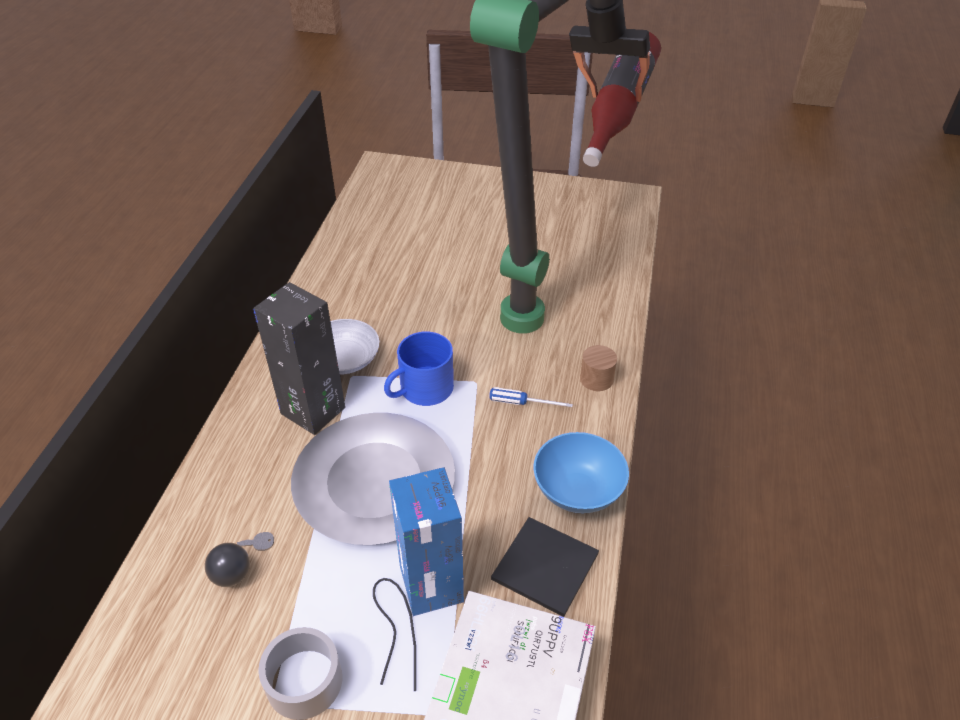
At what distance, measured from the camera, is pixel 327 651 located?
99.8 cm

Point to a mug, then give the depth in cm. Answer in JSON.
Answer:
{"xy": [423, 381], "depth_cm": 126.8}

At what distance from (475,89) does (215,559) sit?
151.2cm

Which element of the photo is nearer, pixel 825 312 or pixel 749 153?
pixel 825 312

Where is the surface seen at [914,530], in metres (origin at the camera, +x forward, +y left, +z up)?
(2.046, -1.075, -0.422)

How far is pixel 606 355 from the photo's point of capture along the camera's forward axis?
4.326 ft

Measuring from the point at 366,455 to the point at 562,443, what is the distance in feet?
0.957

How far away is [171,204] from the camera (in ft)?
9.887

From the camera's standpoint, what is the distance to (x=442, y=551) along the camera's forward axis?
3.181 feet

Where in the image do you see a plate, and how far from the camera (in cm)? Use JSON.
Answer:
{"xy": [361, 473], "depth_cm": 121.0}

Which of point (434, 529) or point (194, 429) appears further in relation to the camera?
point (194, 429)

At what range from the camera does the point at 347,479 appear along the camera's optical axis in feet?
3.946

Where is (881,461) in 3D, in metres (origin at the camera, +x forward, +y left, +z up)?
(2.196, -1.066, -0.269)

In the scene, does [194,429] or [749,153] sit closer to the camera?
[194,429]

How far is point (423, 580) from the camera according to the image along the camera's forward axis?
1.002 metres

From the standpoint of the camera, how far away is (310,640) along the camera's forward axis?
1.003 m

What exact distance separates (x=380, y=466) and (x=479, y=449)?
0.150 m

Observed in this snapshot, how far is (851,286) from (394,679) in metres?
2.238

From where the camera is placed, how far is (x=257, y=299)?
1620 mm
